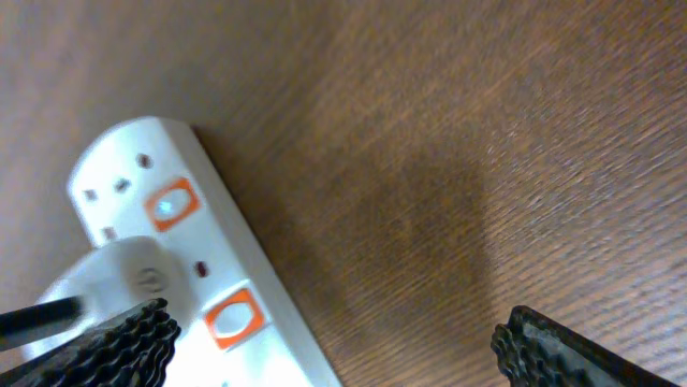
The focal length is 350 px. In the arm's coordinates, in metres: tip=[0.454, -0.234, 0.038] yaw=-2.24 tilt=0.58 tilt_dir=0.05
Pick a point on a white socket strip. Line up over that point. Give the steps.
White socket strip: at (175, 242)
Where the gripper would land: (384, 283)
Error right in the image ≈ -0.082 m
Error up in the image ≈ 0.015 m
Image right, in the arm's axes = (cos(yaw), sin(yaw)) = (cos(-2.24), sin(-2.24)) = (-0.620, -0.784)
Image up, in the arm's axes = (-sin(yaw), cos(yaw)) = (0.784, -0.620)
Move = error right * image right + error up * image up = -0.082 * (-0.620, -0.784) + 0.015 * (0.784, -0.620) = (0.063, 0.055) m
Goal = tip + move = (0.454, -0.234) + (0.063, 0.055) = (0.517, -0.179) m
Length of the move = sqrt(0.063^2 + 0.055^2) = 0.084 m
Lined up to begin with (within 0.02 m)? 0.084 >= 0.02, so no
